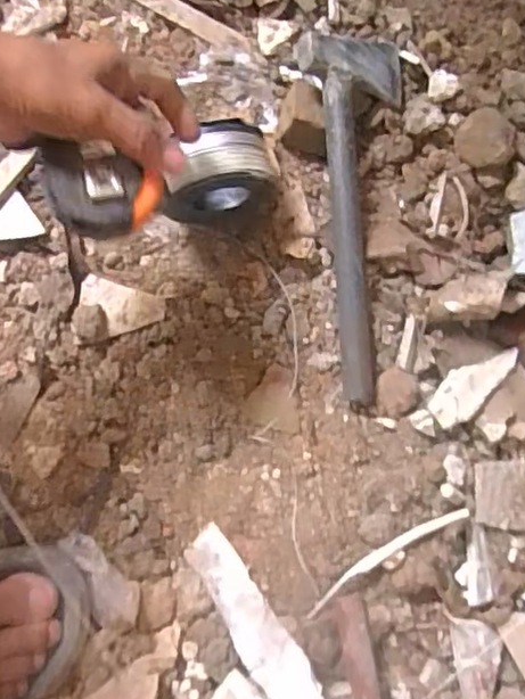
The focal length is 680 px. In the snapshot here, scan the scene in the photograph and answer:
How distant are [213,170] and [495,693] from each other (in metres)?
0.421

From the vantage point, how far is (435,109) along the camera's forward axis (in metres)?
0.524

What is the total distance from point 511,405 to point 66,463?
0.331m

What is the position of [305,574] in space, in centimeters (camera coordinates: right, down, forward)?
(3.2, 15.6, 49.7)

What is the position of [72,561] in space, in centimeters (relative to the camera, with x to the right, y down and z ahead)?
(-13.2, 14.5, 49.1)

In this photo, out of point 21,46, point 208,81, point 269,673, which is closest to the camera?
point 21,46

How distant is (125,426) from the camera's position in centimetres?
50.4

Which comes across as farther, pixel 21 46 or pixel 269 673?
pixel 269 673

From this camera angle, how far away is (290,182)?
1.731 ft

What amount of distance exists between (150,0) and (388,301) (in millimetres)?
318

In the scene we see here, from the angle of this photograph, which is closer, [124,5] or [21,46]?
[21,46]

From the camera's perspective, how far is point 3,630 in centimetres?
47.2

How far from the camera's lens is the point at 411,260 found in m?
0.509

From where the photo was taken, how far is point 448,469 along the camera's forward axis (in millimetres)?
497

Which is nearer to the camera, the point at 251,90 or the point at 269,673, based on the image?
the point at 269,673

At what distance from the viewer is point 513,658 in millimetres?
507

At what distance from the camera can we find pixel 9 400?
506 mm

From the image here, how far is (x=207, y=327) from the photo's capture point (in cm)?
51.3

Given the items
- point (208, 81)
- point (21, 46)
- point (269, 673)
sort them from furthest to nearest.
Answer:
1. point (208, 81)
2. point (269, 673)
3. point (21, 46)

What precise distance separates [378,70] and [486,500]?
337mm

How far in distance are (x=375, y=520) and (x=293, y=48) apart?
1.228ft

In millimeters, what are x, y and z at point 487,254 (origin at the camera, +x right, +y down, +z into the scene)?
(182, -79, 537)

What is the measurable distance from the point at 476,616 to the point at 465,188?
320 millimetres
